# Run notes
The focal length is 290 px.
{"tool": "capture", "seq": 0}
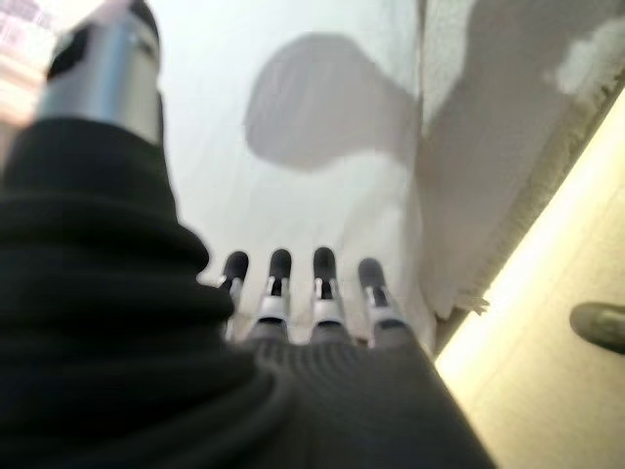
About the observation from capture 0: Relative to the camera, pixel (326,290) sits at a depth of 14 cm.
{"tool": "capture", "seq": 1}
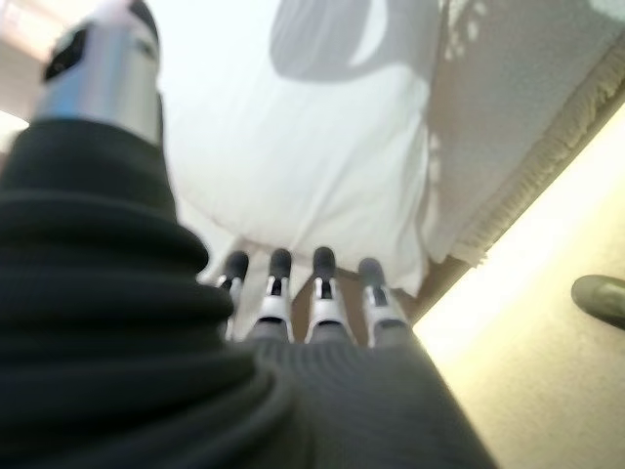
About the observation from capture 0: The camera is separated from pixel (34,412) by 4 cm.
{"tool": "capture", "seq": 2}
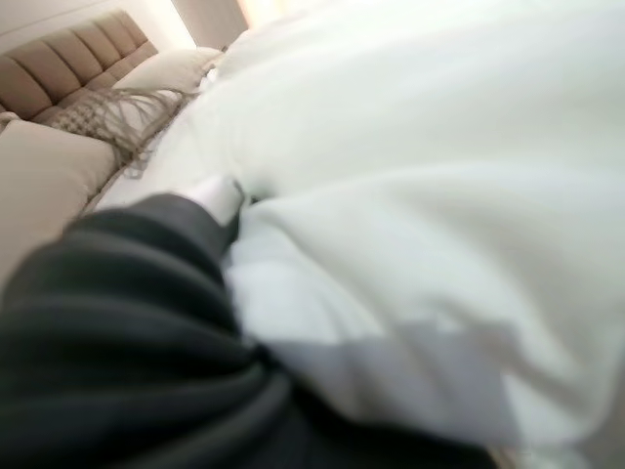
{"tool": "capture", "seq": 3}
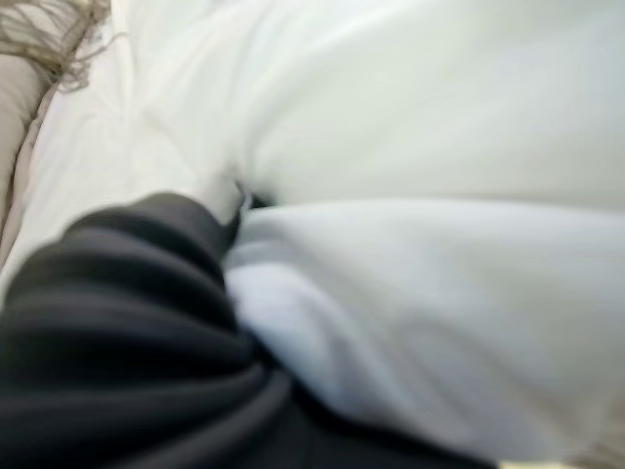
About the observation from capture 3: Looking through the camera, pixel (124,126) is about 42 cm away.
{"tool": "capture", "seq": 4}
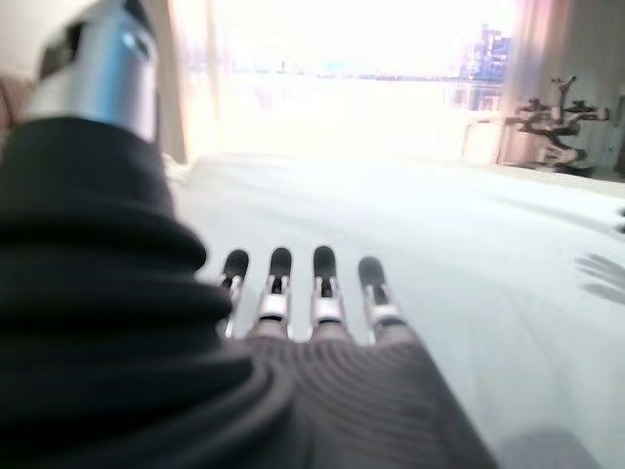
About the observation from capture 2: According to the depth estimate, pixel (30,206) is 67 cm from the camera.
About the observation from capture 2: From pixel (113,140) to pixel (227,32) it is 239 cm.
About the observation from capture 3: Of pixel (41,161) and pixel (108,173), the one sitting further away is pixel (41,161).
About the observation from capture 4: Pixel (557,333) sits 21 cm from the camera.
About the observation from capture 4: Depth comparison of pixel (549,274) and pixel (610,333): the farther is pixel (549,274).
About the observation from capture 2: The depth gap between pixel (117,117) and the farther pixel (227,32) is 177 cm.
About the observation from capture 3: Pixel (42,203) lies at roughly 41 cm from the camera.
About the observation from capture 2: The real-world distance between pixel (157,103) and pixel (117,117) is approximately 17 cm.
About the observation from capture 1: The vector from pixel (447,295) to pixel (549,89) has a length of 30 cm.
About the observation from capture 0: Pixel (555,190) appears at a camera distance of 33 cm.
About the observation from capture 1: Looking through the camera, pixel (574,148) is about 34 cm away.
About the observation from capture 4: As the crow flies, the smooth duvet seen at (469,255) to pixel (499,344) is 9 cm.
